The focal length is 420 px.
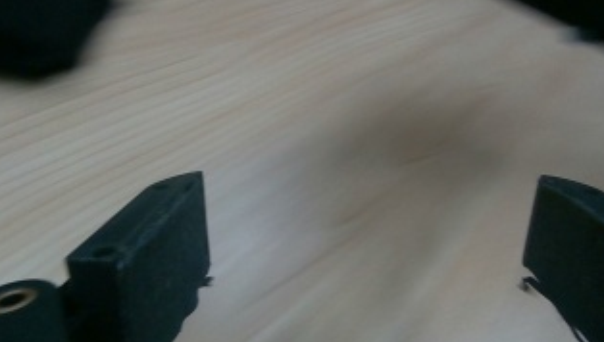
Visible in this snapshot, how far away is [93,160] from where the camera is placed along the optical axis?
0.571 feet

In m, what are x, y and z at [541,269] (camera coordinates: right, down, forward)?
(0.054, 0.022, 0.089)

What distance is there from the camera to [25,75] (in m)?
0.20

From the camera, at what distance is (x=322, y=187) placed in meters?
0.19

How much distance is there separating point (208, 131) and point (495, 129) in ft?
0.58

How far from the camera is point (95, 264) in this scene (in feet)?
0.21

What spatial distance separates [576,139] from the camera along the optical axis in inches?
10.85

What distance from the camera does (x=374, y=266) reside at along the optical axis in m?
0.16

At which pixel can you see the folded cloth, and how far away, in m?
[12,12], 0.200 m

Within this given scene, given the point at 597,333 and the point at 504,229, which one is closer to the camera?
the point at 597,333

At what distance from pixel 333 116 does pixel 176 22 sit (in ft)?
0.41

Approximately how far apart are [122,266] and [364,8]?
345mm

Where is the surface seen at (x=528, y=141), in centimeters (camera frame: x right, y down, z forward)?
(14.6, -1.9, 26.0)

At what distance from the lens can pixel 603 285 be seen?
71mm

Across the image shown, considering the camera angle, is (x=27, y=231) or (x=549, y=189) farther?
(x=27, y=231)

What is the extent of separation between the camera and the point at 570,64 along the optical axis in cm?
38.3

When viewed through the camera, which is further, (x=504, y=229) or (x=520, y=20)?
(x=520, y=20)

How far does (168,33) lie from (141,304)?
22.4cm
